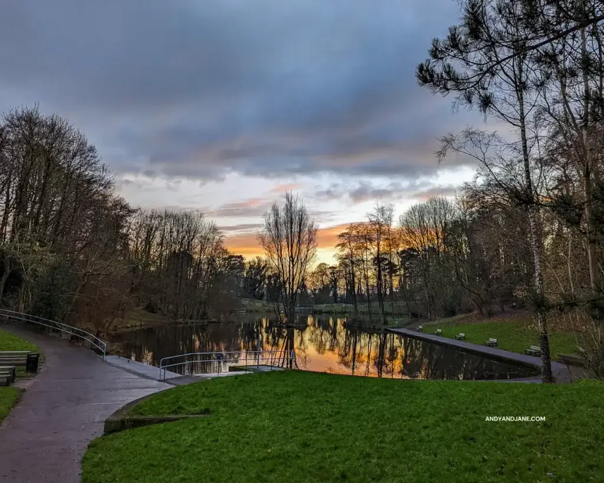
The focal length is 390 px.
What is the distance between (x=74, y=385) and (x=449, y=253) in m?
35.7

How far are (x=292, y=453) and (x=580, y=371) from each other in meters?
12.8

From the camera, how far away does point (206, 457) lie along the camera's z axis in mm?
5934

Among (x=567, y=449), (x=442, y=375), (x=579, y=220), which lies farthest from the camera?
(x=442, y=375)

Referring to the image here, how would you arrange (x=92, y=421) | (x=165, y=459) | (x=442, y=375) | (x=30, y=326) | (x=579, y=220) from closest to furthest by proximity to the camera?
(x=579, y=220) < (x=165, y=459) < (x=92, y=421) < (x=442, y=375) < (x=30, y=326)

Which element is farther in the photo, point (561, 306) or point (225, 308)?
point (225, 308)

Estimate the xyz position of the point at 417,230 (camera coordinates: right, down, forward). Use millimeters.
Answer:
(13774, -1332, 45969)

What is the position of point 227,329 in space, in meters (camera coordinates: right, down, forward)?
(-7.75, 9.12, 40.16)

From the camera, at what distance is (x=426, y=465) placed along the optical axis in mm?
5027

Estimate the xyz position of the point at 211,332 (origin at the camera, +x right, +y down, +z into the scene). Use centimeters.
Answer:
(-854, 862, 3647)

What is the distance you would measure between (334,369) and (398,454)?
13652 mm

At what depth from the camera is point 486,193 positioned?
48.8ft

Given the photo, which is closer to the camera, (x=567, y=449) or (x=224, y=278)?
(x=567, y=449)

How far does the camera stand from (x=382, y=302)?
41.5 metres

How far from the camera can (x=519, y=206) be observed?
379cm

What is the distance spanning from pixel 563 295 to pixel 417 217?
42.8m

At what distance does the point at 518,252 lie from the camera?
66.1ft

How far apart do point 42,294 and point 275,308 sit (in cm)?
2818

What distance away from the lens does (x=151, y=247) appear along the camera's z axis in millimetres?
47500

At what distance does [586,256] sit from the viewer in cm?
1178

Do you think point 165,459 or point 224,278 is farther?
point 224,278

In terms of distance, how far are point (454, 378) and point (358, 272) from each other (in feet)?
120

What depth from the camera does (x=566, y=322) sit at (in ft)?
36.7
